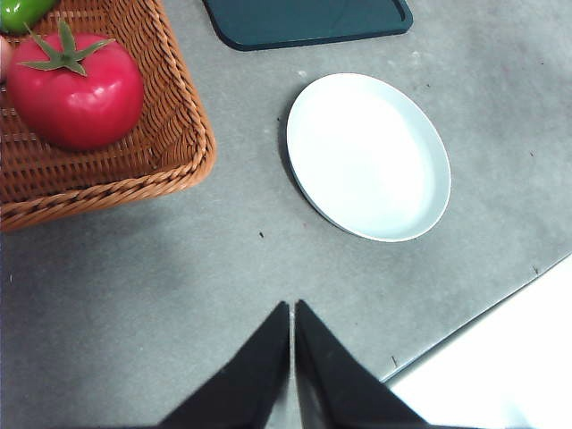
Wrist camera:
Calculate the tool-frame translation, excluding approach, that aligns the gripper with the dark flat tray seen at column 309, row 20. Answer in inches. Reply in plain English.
The sideways and vertical offset from the gripper's axis to the dark flat tray seen at column 309, row 20 is 0.7 in to the right and 4.6 in up.
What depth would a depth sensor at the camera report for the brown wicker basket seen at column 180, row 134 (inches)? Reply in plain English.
I'd say 12.1 in.
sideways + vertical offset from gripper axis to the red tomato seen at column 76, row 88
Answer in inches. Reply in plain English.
The in-plane displacement from the gripper axis to the red tomato seen at column 76, row 88 amounts to 5.3 in to the left and 2.2 in up.
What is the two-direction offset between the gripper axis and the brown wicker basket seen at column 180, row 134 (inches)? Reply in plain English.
Go 3.4 in to the left and 0.8 in up.
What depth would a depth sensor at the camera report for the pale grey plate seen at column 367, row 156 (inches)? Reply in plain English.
I'd say 16.7 in.
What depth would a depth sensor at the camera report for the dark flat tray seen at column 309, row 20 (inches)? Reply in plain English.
I'd say 18.1 in.
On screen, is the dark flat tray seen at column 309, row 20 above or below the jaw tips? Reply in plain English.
In the frame, the dark flat tray seen at column 309, row 20 is above the jaw tips.
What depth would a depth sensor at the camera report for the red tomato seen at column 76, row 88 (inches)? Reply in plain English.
I'd say 10.0 in.
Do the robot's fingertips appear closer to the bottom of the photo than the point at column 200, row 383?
No.
